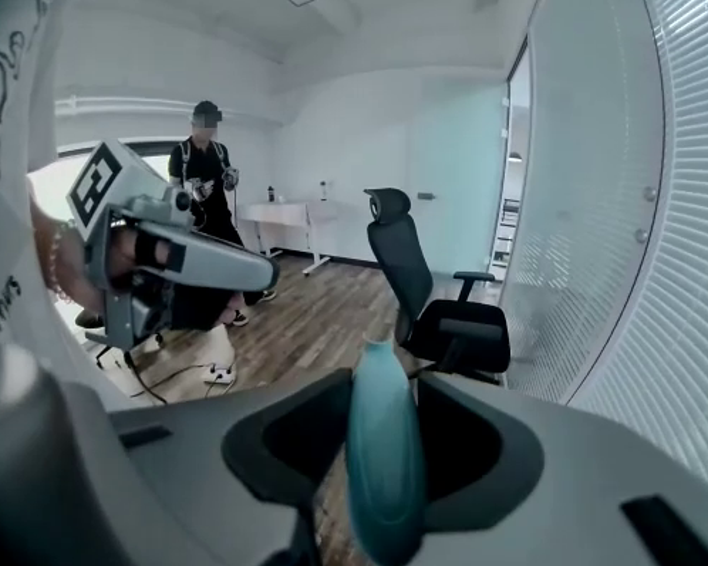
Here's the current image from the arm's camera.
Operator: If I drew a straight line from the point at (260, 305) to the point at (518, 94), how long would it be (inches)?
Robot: approximately 144 inches
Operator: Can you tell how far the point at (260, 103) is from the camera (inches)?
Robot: approximately 101 inches
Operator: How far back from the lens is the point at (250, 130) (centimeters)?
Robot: approximately 266 centimeters
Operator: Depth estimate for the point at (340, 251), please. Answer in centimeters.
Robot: approximately 320 centimeters
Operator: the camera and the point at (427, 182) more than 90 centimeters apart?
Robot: yes
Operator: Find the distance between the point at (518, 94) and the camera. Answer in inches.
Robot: approximately 54 inches
